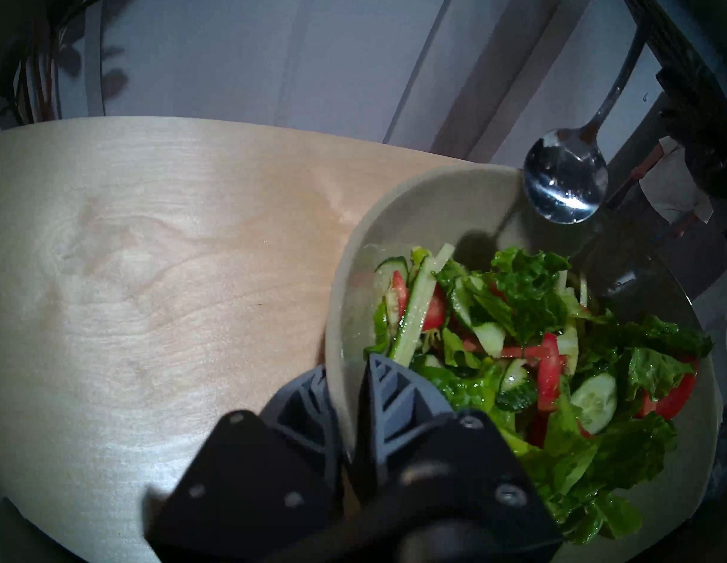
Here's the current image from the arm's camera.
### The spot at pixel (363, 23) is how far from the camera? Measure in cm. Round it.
97

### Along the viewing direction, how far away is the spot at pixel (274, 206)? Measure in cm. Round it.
24

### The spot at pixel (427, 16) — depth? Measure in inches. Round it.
39

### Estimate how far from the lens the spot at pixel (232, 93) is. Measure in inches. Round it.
46

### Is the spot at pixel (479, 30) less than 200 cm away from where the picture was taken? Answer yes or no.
yes

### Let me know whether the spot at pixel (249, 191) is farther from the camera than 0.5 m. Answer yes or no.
no

